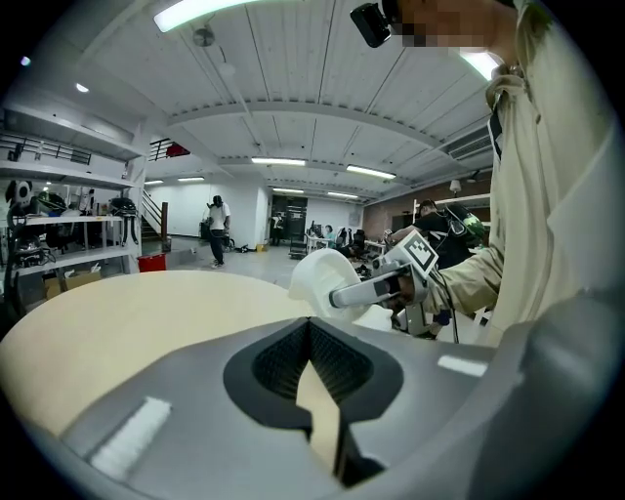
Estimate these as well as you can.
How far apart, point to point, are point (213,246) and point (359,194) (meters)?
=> 4.468 m
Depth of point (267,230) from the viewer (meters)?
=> 5.151 m
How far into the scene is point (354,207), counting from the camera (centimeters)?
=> 502.2 cm
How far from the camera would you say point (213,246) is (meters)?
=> 2.693 m
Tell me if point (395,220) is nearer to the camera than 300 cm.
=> Nope
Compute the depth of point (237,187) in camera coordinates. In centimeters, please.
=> 430.2 cm
